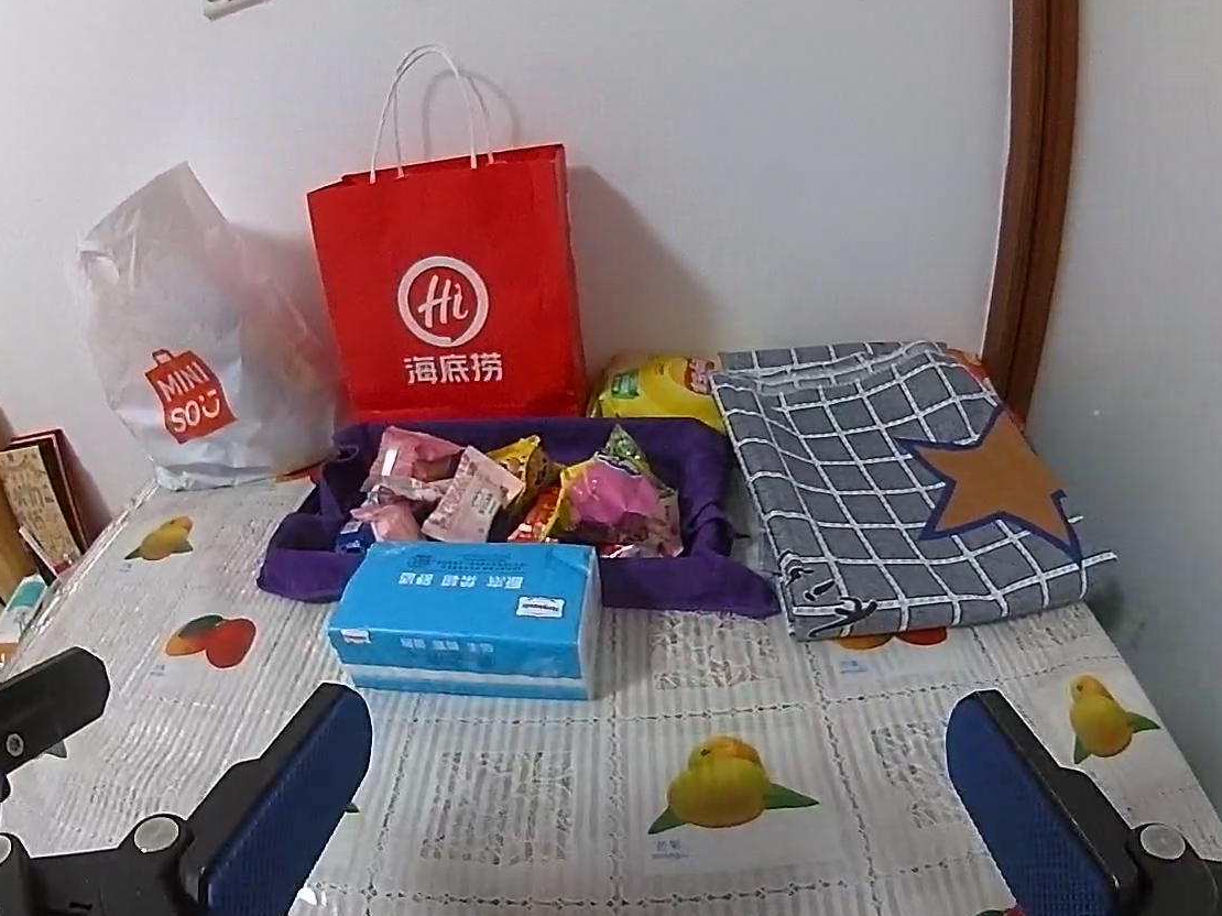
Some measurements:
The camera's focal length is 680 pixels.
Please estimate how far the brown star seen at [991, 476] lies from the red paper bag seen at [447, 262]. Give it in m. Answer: 0.491 metres
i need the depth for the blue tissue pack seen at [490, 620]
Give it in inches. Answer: 14.4 inches
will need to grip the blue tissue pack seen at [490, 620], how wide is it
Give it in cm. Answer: 9.2 centimetres
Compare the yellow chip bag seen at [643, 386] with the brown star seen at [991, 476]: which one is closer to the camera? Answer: the brown star
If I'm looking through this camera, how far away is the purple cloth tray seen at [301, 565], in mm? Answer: 447 millimetres
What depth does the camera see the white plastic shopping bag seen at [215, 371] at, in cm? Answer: 52.8 centimetres
